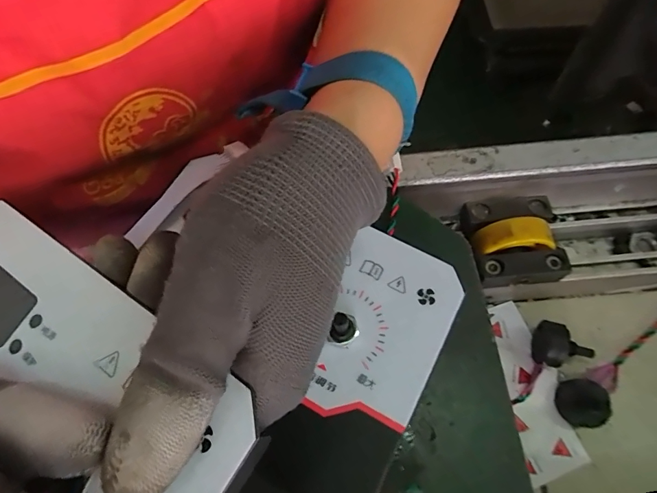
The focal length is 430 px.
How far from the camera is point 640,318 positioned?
0.956 feet

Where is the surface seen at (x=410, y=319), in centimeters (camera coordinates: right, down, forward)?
(3.5, 3.1, 18.5)

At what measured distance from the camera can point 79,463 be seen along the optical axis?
11.2 cm

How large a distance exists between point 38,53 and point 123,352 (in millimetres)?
113

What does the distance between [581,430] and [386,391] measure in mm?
167

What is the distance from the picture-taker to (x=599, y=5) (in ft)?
3.72

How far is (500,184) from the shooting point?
25.9 cm

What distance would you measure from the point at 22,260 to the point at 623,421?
12.88 inches

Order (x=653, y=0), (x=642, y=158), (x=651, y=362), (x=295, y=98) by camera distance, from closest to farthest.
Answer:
(x=295, y=98) → (x=642, y=158) → (x=651, y=362) → (x=653, y=0)

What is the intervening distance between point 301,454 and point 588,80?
1345mm

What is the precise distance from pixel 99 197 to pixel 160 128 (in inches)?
1.79

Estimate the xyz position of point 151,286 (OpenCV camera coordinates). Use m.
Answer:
(-0.058, 0.013, 0.141)

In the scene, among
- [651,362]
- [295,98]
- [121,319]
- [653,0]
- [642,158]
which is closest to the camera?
[121,319]

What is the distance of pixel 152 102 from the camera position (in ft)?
0.62

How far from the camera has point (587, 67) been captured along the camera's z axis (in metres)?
1.19

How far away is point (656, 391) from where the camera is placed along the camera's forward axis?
0.27m

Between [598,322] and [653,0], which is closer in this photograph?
[598,322]

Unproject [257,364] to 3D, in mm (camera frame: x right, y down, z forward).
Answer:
(-21, 34, 125)

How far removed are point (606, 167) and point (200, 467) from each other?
0.26 m

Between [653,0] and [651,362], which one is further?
[653,0]

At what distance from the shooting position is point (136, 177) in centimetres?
22.0

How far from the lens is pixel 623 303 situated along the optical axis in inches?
11.74

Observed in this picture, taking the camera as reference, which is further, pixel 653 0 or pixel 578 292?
pixel 653 0
